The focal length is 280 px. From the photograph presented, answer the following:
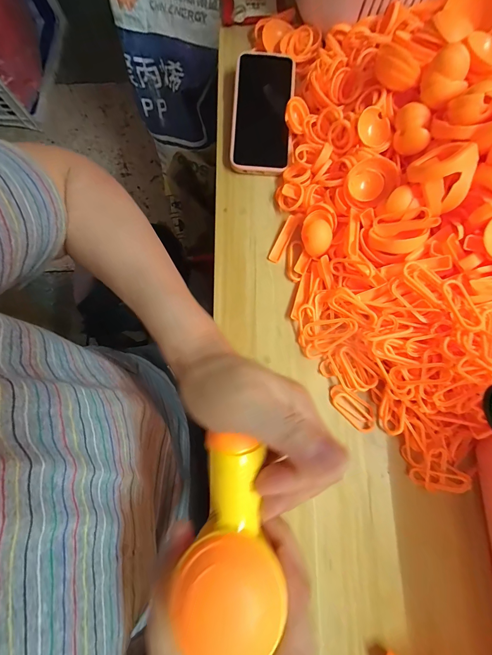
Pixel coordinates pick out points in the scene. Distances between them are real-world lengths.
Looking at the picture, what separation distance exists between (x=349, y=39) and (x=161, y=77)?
586 millimetres

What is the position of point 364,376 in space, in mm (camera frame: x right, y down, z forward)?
(134, 55, 323)

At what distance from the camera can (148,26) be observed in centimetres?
67.8

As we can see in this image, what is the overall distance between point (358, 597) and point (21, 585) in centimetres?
30.3

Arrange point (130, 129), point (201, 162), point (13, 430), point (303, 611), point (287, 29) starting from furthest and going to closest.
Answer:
point (130, 129) > point (201, 162) > point (287, 29) > point (13, 430) > point (303, 611)

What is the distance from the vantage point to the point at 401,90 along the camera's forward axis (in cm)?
31.2

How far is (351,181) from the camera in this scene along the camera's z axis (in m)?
0.330

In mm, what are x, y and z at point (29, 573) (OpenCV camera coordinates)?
(-126, 144, 166)

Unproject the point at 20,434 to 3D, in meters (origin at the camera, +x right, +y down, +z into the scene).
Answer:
(-0.133, 0.063, 0.168)

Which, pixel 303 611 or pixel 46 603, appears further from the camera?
pixel 46 603

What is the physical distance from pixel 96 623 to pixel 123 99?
1.649 metres

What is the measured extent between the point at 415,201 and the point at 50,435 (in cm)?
37.9

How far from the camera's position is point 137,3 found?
644 millimetres

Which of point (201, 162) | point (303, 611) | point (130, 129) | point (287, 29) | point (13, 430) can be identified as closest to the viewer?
point (303, 611)

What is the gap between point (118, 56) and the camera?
47.86 inches

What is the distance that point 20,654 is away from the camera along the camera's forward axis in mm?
154

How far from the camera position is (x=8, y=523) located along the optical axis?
15.2 centimetres

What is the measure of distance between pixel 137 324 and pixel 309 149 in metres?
0.519

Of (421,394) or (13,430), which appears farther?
(421,394)

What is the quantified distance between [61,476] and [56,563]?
0.053m

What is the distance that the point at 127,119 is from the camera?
128.0 cm

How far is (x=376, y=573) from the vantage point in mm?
298

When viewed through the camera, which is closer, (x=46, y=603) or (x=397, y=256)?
(x=46, y=603)
